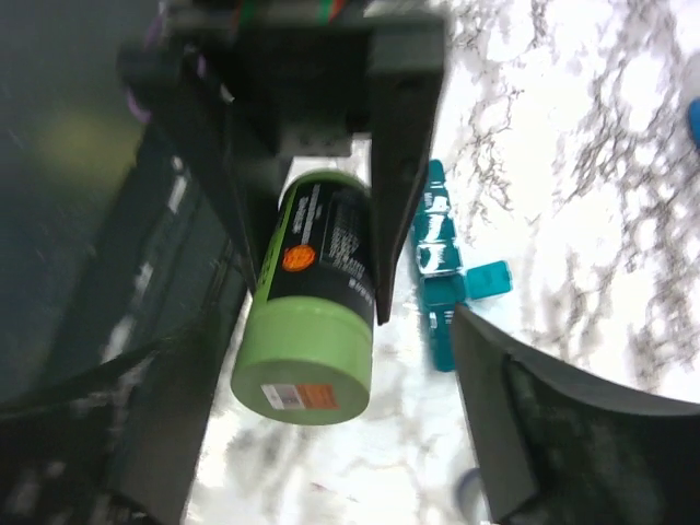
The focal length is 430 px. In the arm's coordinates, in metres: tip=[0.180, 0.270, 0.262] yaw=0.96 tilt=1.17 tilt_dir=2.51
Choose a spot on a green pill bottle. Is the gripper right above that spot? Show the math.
Green pill bottle: pixel (302, 369)
Spot straight below the gripper: (335, 321)
Error right in the image ≈ -0.011 m
Error up in the image ≈ -0.016 m
Image right, in the arm's axes = (cos(yaw), sin(yaw)) = (cos(0.96), sin(0.96)) = (0.574, 0.819)
Image up, in the arm's axes = (-sin(yaw), cos(yaw)) = (-0.819, 0.574)
Move = error right × image right + error up × image up = -0.011 × (0.574, 0.819) + (-0.016) × (-0.819, 0.574) = (0.007, -0.018) m
Target = tip + move = (0.180, 0.270) + (0.007, -0.018) = (0.187, 0.252) m
Length of the move = √(0.007² + (-0.018)²) = 0.019 m
Lined up (within 0.02 m)? 0.019 < 0.02, so yes
